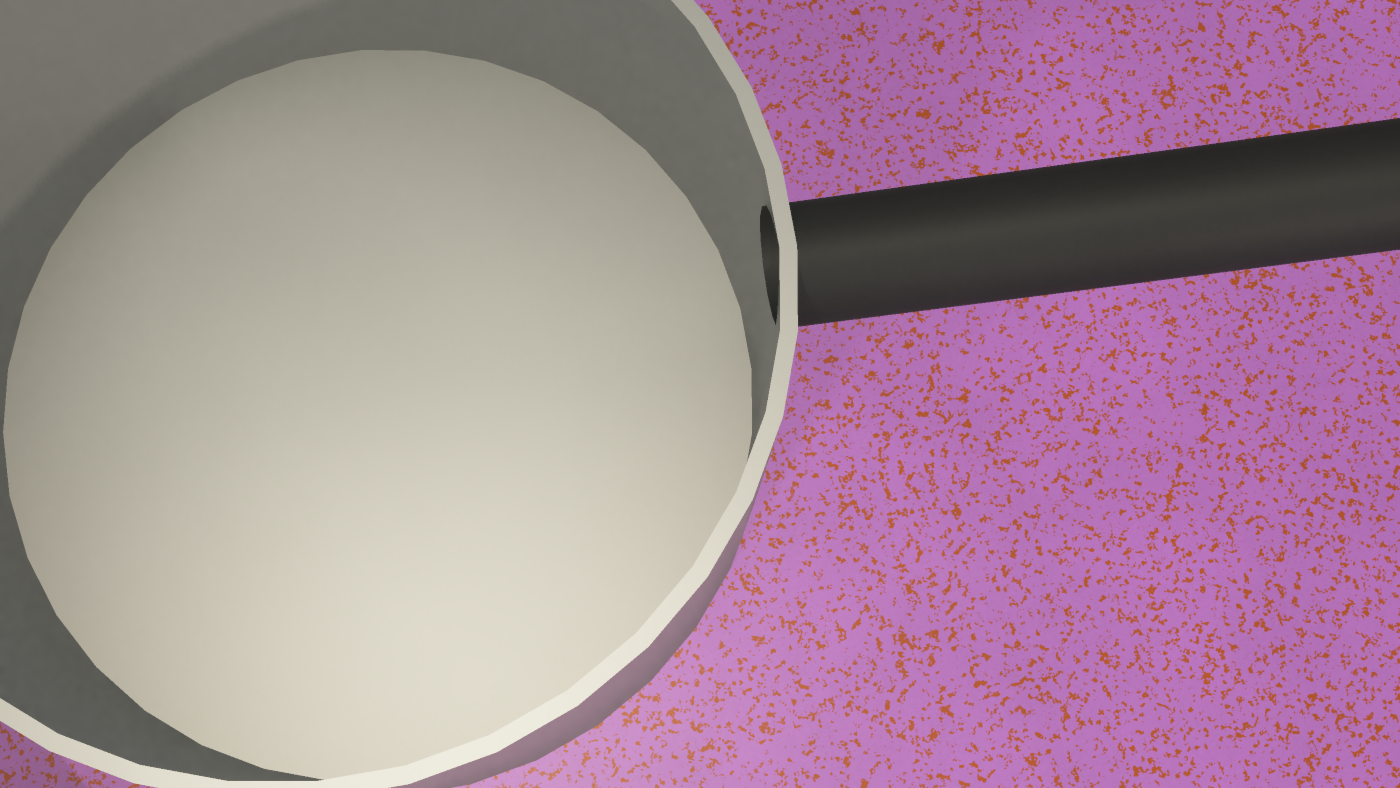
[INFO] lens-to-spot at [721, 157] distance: 38.8 cm.
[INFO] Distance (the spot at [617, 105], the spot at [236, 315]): 9.3 cm.
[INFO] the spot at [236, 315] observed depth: 43.6 cm.
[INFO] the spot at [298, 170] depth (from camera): 44.3 cm.
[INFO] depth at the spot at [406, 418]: 43.1 cm.
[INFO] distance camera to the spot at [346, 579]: 42.4 cm.
